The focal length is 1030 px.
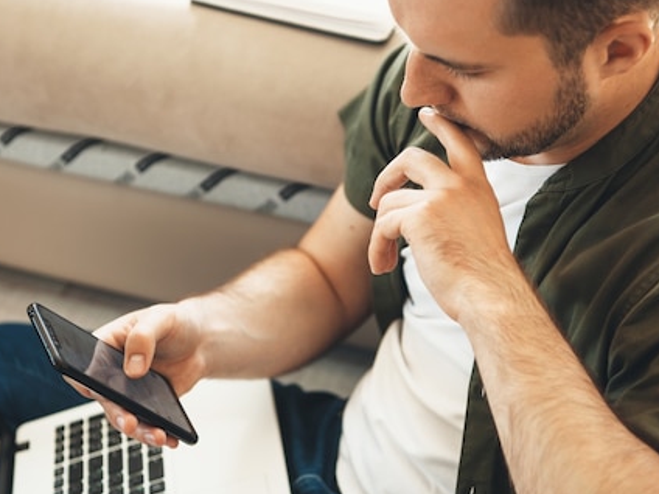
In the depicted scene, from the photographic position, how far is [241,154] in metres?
1.30

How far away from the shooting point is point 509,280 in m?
0.81

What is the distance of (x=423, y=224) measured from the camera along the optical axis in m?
0.84

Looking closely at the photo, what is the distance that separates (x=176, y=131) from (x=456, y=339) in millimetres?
518

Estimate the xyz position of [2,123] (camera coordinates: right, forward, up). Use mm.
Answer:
(-468, 1450, 177)

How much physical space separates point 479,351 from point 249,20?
24.8 inches

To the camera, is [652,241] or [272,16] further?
[272,16]

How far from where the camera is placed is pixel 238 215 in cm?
141

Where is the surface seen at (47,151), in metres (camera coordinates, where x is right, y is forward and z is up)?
(-0.40, 1.43, 0.13)

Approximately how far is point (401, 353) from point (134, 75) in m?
0.50

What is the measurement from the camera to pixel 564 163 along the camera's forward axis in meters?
0.90

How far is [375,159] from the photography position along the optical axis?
107 cm

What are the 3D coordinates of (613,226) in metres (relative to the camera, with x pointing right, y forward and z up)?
(0.23, 0.84, 0.02)

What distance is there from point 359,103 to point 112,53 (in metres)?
0.34

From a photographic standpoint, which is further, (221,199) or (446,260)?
(221,199)

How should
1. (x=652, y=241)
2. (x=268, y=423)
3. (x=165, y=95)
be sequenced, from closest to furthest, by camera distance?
(x=652, y=241)
(x=268, y=423)
(x=165, y=95)

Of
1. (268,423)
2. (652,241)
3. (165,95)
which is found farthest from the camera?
(165,95)

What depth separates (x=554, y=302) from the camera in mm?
874

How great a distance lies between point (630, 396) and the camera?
0.77 metres

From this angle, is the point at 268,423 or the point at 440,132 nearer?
the point at 440,132

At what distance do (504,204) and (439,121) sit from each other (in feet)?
0.37

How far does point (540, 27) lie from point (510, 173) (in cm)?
19

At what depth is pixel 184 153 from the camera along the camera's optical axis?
134 centimetres
